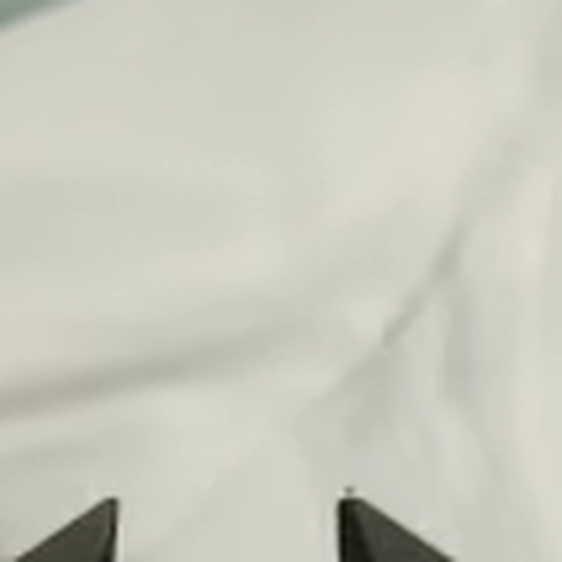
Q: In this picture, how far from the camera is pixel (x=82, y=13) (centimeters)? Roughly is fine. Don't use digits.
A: Twenty-nine centimetres
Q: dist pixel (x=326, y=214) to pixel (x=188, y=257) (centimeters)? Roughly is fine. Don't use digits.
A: Four centimetres
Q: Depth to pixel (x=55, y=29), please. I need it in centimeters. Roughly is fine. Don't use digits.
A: Thirty centimetres
